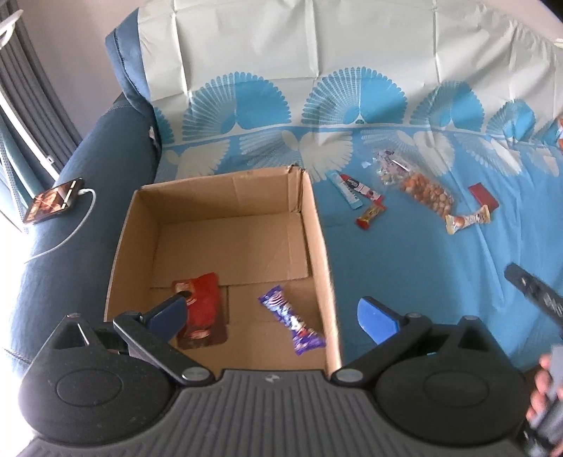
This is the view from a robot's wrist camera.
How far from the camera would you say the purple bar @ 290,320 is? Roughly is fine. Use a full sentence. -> The photo places the purple bar @ 290,320 at a depth of 13 in.
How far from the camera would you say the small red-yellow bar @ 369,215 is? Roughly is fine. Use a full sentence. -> The photo places the small red-yellow bar @ 369,215 at a depth of 19 in.
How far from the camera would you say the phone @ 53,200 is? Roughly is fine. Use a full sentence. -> The photo places the phone @ 53,200 at a depth of 14 in.
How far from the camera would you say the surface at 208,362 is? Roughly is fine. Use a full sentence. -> The photo places the surface at 208,362 at a depth of 13 in.
